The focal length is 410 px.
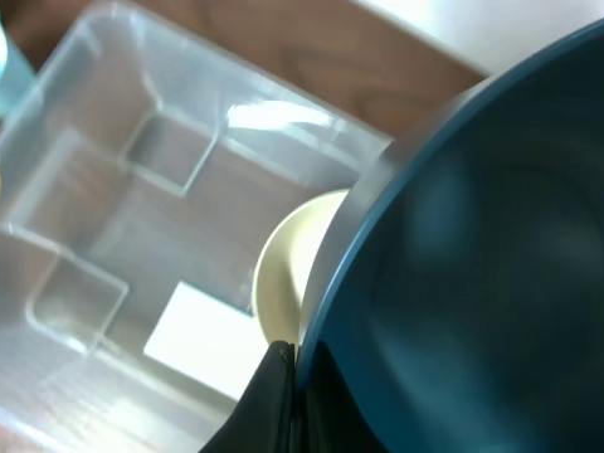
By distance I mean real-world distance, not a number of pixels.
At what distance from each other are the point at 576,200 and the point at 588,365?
0.06 meters

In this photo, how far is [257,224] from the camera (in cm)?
39.7

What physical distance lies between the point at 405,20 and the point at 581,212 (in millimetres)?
373

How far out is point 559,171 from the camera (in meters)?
0.13

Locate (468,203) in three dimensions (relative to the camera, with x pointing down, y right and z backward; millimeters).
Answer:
(-7, 53, -130)

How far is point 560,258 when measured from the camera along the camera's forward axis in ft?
0.47

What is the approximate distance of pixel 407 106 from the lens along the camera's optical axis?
0.43 m

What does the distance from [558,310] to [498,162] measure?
61 mm

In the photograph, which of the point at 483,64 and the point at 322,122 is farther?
the point at 483,64

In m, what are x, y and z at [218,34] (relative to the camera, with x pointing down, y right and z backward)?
(-0.204, -0.089, -0.429)

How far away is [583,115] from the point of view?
120 mm

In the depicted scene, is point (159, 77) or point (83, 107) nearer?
point (83, 107)

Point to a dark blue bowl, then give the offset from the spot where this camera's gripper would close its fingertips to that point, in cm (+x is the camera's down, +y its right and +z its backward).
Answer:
(525,227), offset (-3.4, 7.7, -4.3)

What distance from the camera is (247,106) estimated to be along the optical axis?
336 mm

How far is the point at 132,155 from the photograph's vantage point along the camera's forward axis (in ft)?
1.32

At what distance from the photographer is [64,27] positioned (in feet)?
1.38

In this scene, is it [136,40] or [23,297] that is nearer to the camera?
[136,40]
